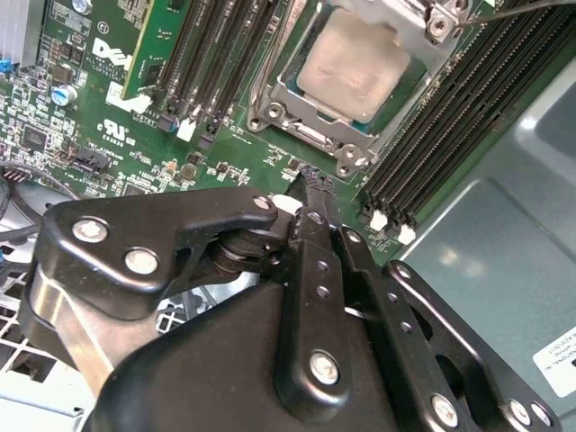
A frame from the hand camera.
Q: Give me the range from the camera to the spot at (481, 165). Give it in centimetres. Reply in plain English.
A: Its depth is about 19.7 centimeters.
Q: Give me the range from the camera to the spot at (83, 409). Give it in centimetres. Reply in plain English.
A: Its depth is about 19.3 centimeters.
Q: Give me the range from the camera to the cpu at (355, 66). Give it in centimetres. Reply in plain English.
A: Its depth is about 16.5 centimeters.
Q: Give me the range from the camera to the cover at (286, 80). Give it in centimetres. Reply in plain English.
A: Its depth is about 17.3 centimeters.
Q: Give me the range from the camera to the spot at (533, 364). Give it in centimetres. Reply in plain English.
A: Its depth is about 13.1 centimeters.
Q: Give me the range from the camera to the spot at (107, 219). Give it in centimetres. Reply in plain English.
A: Its depth is about 7.4 centimeters.
